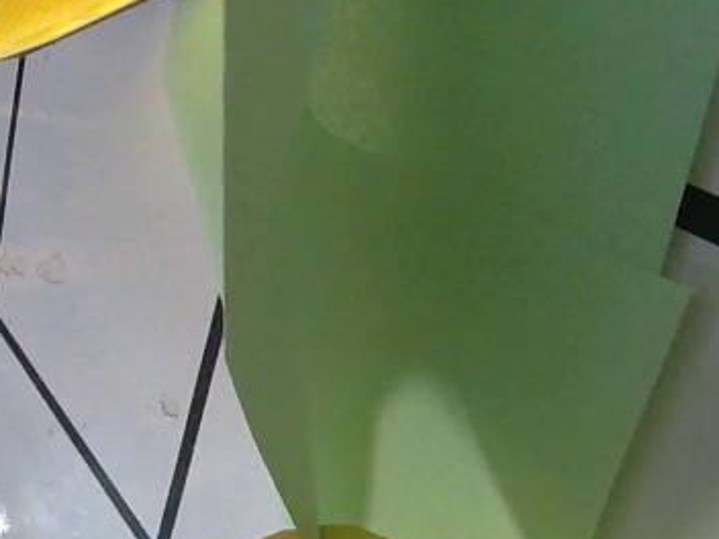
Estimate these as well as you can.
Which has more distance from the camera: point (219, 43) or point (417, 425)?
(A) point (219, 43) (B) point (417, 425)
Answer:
A
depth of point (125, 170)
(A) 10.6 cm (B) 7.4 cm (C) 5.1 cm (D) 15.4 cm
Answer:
D
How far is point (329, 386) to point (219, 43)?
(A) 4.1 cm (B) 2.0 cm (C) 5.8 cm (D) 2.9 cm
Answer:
C
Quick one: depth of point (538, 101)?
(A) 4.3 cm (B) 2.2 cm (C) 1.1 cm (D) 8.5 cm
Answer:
D
